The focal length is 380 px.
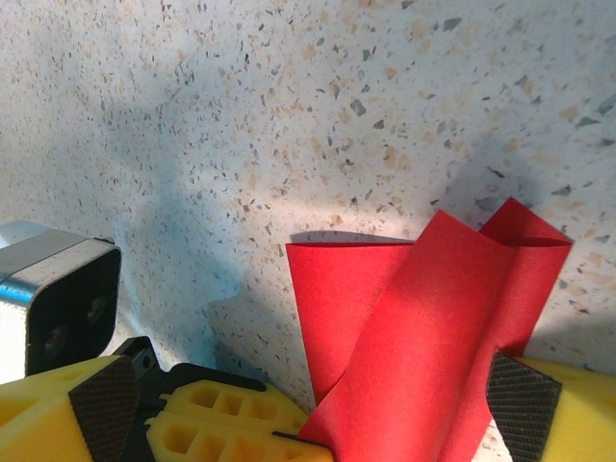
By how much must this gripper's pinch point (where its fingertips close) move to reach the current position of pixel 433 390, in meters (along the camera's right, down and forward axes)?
(0.030, 0.004, 0.001)

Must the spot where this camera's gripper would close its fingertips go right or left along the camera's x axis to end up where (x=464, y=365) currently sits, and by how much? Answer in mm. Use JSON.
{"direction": "right", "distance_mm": 36}

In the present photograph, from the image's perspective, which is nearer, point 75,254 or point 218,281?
point 75,254

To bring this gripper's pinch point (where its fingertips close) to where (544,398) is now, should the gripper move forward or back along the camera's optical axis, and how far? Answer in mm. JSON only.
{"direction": "back", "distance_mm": 20}

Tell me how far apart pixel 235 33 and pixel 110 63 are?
0.091 m

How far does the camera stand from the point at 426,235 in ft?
0.288

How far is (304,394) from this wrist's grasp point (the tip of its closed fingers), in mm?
59

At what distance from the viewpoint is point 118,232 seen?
0.219 m

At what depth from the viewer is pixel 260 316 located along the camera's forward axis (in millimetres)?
150

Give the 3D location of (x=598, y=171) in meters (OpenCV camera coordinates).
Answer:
(0.054, -0.012, 0.070)

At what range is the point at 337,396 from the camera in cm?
11.9

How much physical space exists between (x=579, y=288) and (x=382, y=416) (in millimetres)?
59

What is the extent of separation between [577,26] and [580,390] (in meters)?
0.066

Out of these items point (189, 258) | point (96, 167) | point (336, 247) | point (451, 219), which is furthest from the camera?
point (96, 167)

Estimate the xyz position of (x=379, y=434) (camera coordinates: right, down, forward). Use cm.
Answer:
(2.0, 5.6, 10.5)

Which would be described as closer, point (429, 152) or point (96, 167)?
point (429, 152)

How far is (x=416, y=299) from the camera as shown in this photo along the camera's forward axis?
91 millimetres

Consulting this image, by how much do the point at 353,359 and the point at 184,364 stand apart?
0.082 meters

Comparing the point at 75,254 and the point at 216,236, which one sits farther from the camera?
the point at 216,236

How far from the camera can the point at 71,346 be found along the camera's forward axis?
120 mm

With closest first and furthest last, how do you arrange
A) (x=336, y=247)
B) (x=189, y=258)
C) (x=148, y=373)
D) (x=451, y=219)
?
(x=451, y=219) < (x=336, y=247) < (x=148, y=373) < (x=189, y=258)

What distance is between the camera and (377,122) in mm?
96

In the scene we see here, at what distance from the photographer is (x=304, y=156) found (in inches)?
4.50

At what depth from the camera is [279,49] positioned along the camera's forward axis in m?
0.110

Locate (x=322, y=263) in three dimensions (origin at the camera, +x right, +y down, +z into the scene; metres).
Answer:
(0.004, 0.009, 0.115)

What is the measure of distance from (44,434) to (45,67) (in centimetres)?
24.1

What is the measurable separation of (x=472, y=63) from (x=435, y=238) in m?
0.038
